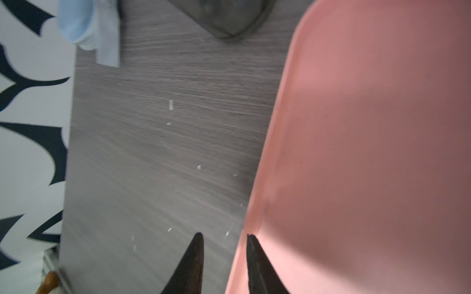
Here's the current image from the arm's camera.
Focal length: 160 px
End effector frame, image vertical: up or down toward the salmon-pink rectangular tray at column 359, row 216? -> up
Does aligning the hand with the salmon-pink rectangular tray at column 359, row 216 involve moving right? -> Yes
